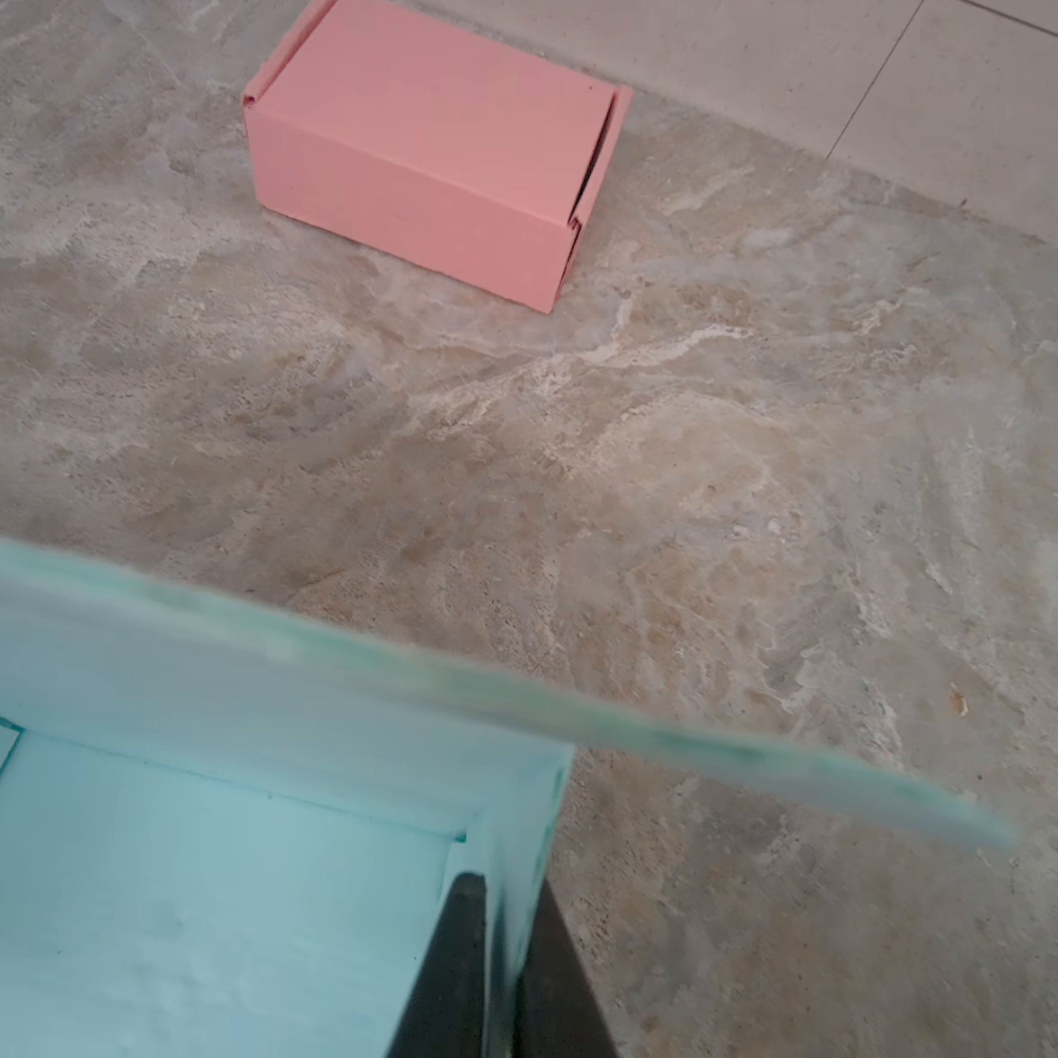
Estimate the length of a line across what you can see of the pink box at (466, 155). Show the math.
True span ~ 15.5 cm
Edge pixels: (257, 76), (593, 203)
Span in the image = sqrt((593 - 257)**2 + (203 - 76)**2) = 359 px
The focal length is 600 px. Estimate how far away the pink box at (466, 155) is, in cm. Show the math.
Depth = focal length * true span / span in the image = 600 * 15.5 / 359 = 25.9 cm
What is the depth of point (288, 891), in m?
0.181
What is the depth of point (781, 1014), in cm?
19.1
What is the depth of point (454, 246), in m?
0.278
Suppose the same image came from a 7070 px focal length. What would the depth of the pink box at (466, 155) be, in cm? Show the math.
Depth = focal length * true span / span in the image = 7070 * 15.5 / 359 = 305.3 cm
